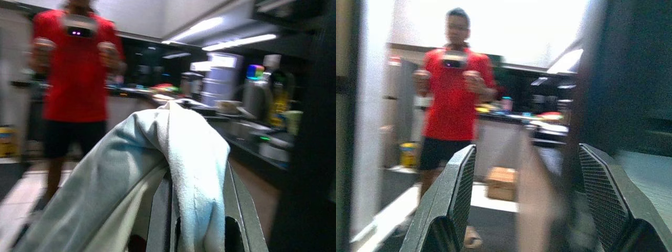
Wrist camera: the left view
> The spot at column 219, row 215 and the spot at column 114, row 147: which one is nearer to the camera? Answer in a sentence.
Of the spot at column 219, row 215 and the spot at column 114, row 147, the shallower in depth is the spot at column 219, row 215.
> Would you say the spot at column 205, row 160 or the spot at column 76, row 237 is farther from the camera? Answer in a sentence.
Of the pair the spot at column 205, row 160 and the spot at column 76, row 237, the one farther out is the spot at column 76, row 237.
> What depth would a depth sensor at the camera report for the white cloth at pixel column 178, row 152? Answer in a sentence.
The white cloth at pixel column 178, row 152 is at a depth of 7.8 centimetres.
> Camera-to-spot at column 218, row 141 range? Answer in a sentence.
Measured from the camera, the spot at column 218, row 141 is 8.8 centimetres away.
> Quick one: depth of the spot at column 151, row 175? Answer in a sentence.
The spot at column 151, row 175 appears at a camera distance of 10.4 centimetres.
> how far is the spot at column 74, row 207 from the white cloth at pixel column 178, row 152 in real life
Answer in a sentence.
Between the white cloth at pixel column 178, row 152 and the spot at column 74, row 207, the distance is 7.2 centimetres.
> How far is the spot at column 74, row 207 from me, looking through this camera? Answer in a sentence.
The estimated depth of the spot at column 74, row 207 from the camera is 11.2 centimetres.
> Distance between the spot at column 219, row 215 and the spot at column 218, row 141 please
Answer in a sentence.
The spot at column 219, row 215 and the spot at column 218, row 141 are 3.1 centimetres apart.
